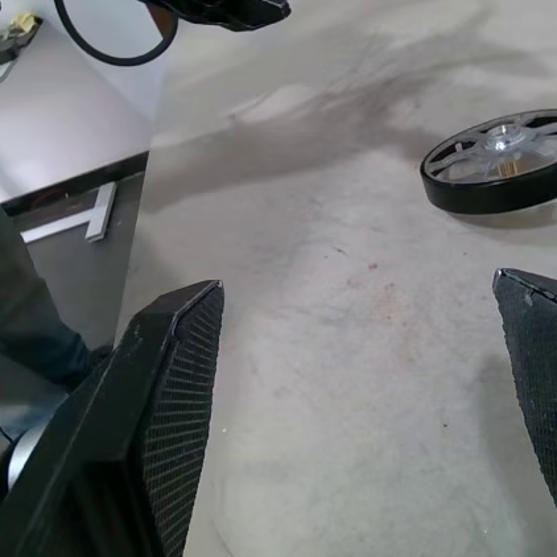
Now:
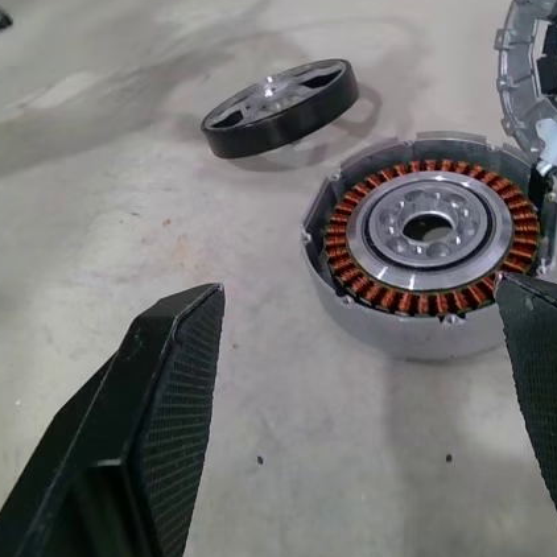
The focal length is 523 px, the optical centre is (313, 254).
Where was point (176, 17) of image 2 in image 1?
[386, 34]
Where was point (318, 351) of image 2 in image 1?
hidden
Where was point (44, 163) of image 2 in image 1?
[252, 179]
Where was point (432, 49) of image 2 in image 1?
out of view
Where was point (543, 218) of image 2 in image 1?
out of view
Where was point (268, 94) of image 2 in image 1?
[500, 147]
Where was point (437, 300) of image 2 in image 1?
out of view
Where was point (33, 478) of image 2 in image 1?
on the gripper
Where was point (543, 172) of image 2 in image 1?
out of view
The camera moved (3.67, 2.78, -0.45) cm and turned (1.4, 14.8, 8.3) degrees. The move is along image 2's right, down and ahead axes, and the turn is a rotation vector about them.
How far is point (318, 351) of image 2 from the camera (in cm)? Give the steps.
Same point in image 1: hidden, so can't triangulate
Depth by eye ~ 18.4 cm
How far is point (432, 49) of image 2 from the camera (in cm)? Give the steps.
Same point in image 1: out of view, so can't triangulate
Depth by eye ~ 30.0 cm
